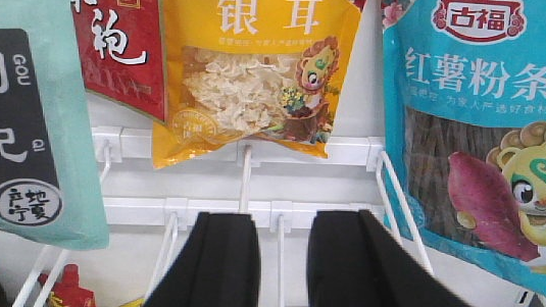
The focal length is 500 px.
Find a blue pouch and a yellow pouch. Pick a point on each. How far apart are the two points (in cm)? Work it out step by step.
Blue pouch: pixel (491, 73), depth ~ 41.3 cm
Yellow pouch: pixel (261, 24), depth ~ 41.3 cm
Gap in the image plane ~ 19.2 cm
Depth gap = 41.3 - 41.3 = 0.0 cm
Straight-line distance = sqrt(gap in the image plane**2 + depth gap**2) = sqrt(19.2**2 + 0.0**2) = 19.2 cm
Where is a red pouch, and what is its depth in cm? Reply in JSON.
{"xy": [71, 303], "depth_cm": 63.3}
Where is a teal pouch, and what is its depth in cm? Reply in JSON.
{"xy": [29, 183], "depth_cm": 23.7}
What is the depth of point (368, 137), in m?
0.55
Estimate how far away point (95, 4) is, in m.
0.42
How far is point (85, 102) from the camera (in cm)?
22.8
